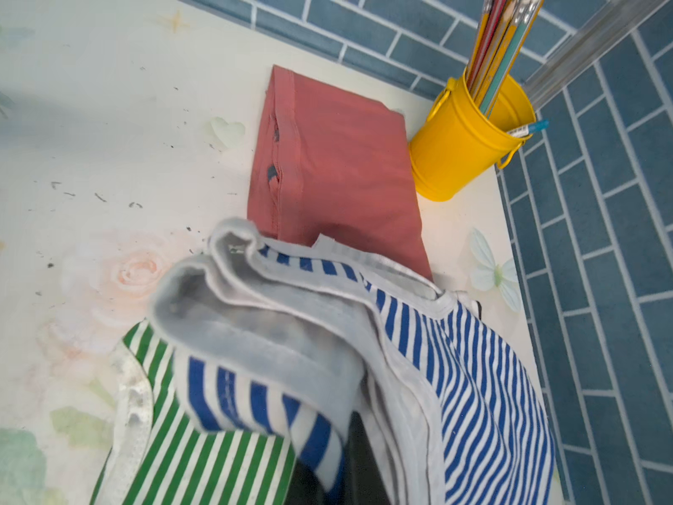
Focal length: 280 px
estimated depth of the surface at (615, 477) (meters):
0.316
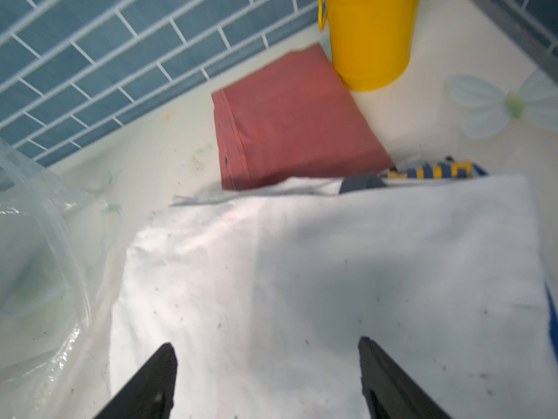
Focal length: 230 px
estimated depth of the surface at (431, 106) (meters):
0.277
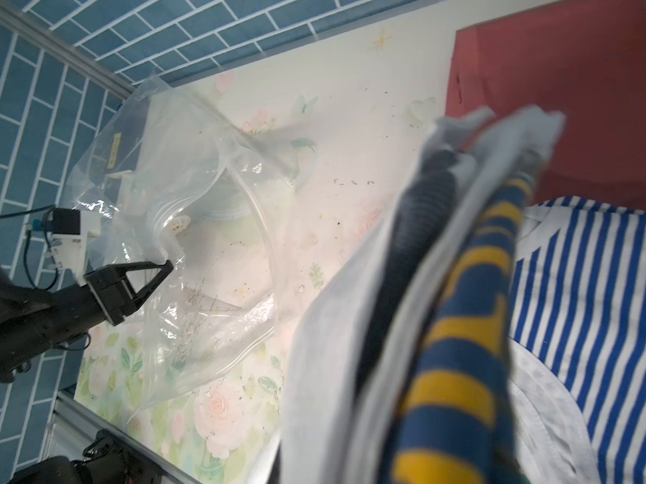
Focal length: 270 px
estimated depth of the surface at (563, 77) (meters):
0.291
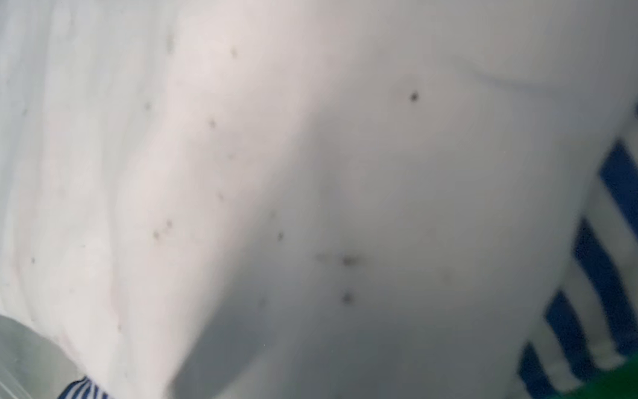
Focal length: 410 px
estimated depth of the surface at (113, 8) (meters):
0.112
